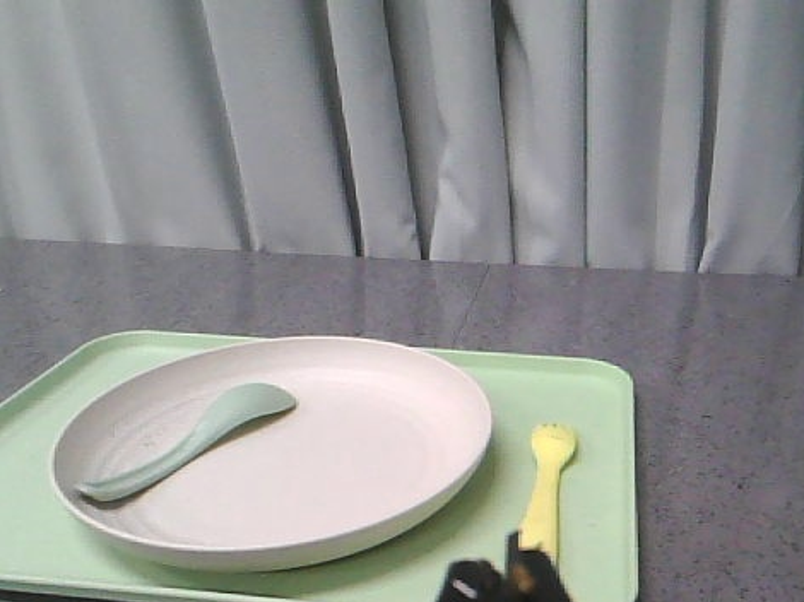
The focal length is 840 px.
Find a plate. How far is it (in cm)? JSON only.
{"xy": [385, 431], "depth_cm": 49.1}
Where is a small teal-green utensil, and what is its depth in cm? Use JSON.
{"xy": [245, 402], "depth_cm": 49.1}
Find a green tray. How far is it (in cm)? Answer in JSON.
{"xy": [9, 534], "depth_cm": 40.9}
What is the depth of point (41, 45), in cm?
77.0
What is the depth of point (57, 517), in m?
0.421
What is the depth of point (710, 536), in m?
0.411
